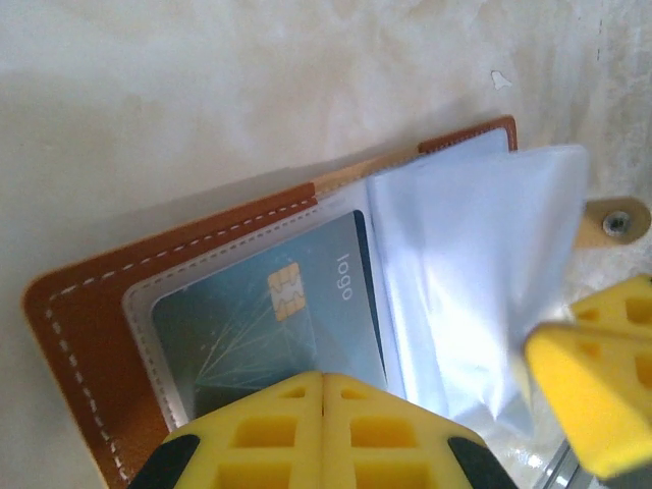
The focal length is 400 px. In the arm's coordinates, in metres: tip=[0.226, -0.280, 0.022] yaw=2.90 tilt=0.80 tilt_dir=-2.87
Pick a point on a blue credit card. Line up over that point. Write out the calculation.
Blue credit card: at (275, 316)
Where the gripper would land: (295, 379)
Offset right in the picture ≈ -0.012 m
Offset up in the picture ≈ 0.020 m
Picture right, in the arm's axes = (cos(yaw), sin(yaw)) = (cos(2.90), sin(2.90)) = (-0.971, 0.239)
Picture up, in the arm's axes = (-sin(yaw), cos(yaw)) = (-0.239, -0.971)
Move = offset right × picture right + offset up × picture up = -0.012 × (-0.971, 0.239) + 0.020 × (-0.239, -0.971) = (0.007, -0.022) m
New position = tip + move = (0.226, -0.280) + (0.007, -0.022) = (0.233, -0.302) m
Distance to move = √(0.007² + (-0.022)²) = 0.023 m
Lined up to begin with (within 0.02 m)? 0.023 ≥ 0.02, so no
